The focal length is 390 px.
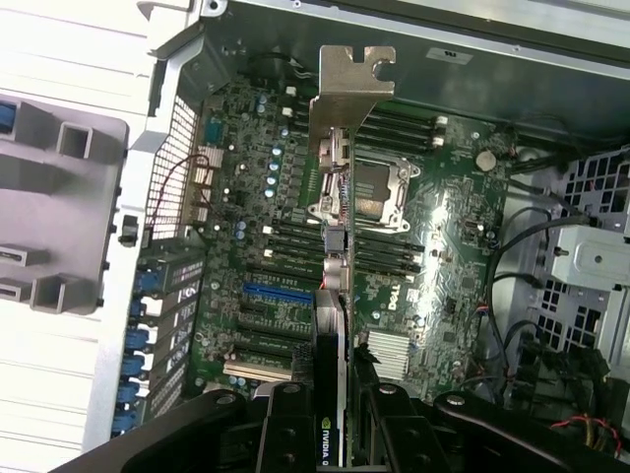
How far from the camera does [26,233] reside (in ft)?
1.307

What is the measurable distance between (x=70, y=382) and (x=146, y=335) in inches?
8.71

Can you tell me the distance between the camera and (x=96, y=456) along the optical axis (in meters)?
0.081

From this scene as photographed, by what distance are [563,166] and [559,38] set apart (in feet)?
0.656

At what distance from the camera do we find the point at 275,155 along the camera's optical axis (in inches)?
14.99

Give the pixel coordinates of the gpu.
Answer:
(351, 94)

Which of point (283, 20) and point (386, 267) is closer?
point (283, 20)

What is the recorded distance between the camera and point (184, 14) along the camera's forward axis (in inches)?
9.19

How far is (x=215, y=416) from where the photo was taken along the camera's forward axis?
0.098 m

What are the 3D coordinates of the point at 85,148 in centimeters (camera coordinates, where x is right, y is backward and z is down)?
(-22.3, -37.4, -9.0)

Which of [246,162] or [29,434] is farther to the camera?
[29,434]

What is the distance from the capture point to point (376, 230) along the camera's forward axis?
1.263 ft

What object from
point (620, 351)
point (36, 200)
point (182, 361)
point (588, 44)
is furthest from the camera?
point (36, 200)

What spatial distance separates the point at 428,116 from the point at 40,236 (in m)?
0.414

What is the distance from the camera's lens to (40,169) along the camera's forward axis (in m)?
0.376

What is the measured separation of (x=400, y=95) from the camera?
0.366 m

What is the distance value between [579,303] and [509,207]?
109 mm

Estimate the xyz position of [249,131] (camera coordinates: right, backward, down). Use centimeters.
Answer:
(-6.4, -38.1, -10.8)
